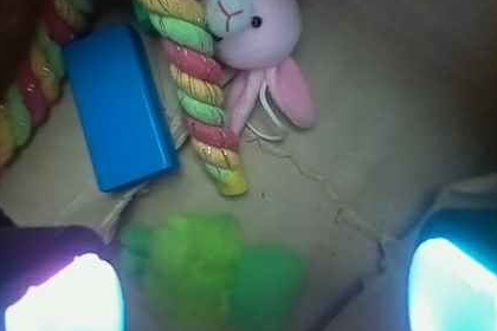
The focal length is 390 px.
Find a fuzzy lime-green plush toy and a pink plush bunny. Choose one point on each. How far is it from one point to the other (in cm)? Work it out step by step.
Fuzzy lime-green plush toy: pixel (210, 273), depth ≈ 14.9 cm
Pink plush bunny: pixel (240, 0), depth ≈ 13.9 cm
Offset in the image plane ≈ 10.3 cm
Depth offset = 14.9 - 13.9 = 1.0 cm
Straight-line distance = √(offset in the image plane² + depth offset²) = √(10.3² + 1.0²) = 10.3 cm
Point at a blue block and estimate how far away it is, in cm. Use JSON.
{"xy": [121, 104], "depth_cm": 15.7}
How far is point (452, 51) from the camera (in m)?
0.156
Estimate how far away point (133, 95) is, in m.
0.157
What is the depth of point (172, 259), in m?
0.150
